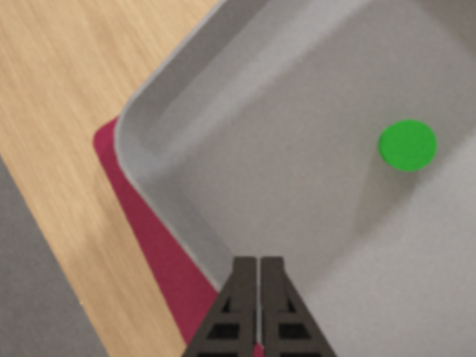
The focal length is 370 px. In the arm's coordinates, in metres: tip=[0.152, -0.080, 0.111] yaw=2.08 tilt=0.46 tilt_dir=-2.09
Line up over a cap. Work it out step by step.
Cap: at (407, 145)
Spot straight below the gripper: (315, 195)
Gap right in the image ≈ 0.050 m
Gap up in the image ≈ 0.032 m
Image right, in the arm's axes = (cos(yaw), sin(yaw)) = (cos(2.08), sin(2.08)) = (-0.487, 0.873)
Image up, in the arm's axes = (-sin(yaw), cos(yaw)) = (-0.873, -0.487)
Move = gap right × image right + gap up × image up = 0.050 × (-0.487, 0.873) + 0.032 × (-0.873, -0.487) = (-0.052, 0.028) m
New position = tip + move = (0.152, -0.080) + (-0.052, 0.028) = (0.100, -0.052) m
Distance to move = √((-0.052)² + 0.028²) = 0.059 m
Lined up already (within 0.02 m)? 0.059 ≥ 0.02, so no
